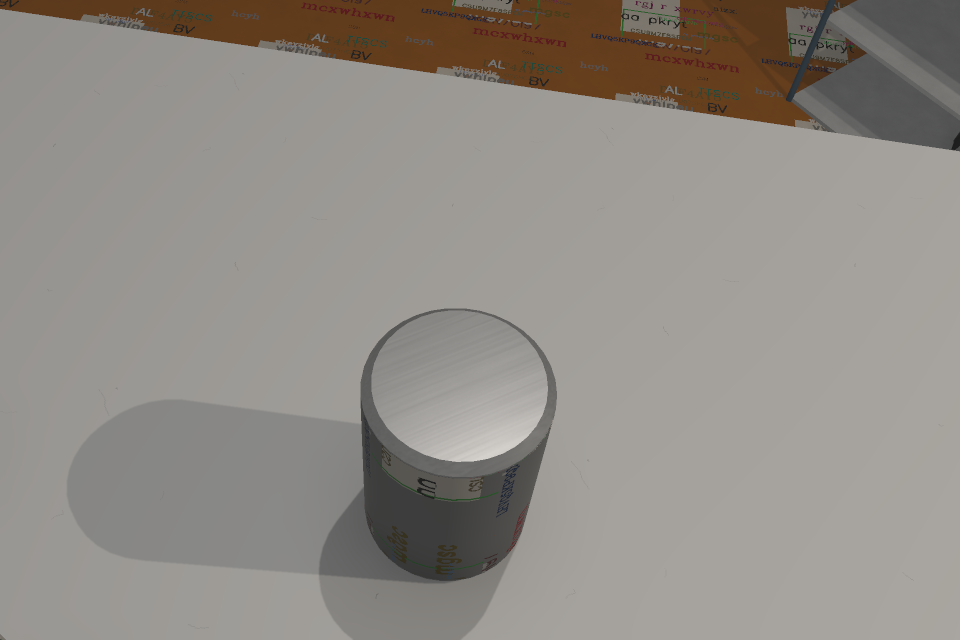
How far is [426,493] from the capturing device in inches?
14.48

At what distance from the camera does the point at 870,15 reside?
71.73 inches

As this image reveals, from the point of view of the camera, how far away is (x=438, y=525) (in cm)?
38.9

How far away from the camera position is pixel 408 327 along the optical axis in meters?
0.384

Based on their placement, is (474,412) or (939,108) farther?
(939,108)

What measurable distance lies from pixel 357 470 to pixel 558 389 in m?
0.109

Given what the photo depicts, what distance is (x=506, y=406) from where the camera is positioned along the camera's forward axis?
367mm

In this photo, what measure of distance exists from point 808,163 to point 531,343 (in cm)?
30.8

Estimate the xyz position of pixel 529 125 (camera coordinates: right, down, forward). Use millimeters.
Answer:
(30, -119, 610)

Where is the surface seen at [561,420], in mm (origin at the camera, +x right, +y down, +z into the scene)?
(40, 50, 492)

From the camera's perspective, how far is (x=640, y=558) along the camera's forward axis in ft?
1.489

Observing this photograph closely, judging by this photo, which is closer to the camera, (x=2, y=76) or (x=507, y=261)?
(x=507, y=261)

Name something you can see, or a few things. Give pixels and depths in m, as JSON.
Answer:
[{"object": "can", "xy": [453, 440], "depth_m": 0.357}]

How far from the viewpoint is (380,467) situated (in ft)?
1.233

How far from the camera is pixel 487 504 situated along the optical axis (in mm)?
377

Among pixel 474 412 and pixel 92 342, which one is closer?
pixel 474 412

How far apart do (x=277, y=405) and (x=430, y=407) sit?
0.477 ft

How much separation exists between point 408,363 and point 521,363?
1.68 inches
